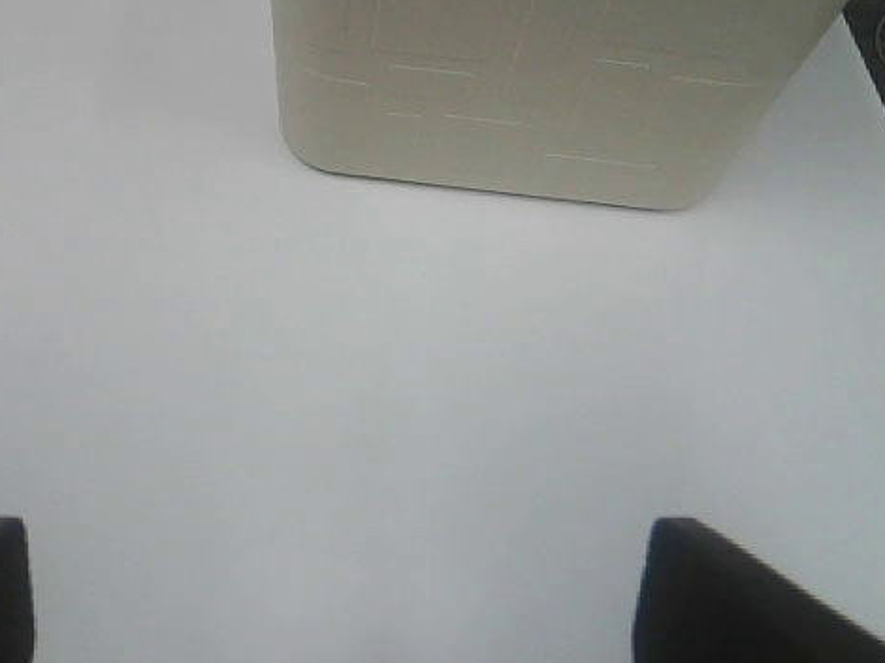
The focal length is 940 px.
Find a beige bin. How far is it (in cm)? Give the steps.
Pixel: (562, 51)
Endpoints: (275, 65), (801, 65)
Apparent span = 801 - 275 = 526 px
True span ≈ 21.6 cm
Distance = focal length · true span / apparent span = 940 · 21.6 / 526 = 38.6 cm
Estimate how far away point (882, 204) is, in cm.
47.5
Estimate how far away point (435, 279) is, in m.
0.438
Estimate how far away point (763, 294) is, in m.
0.438
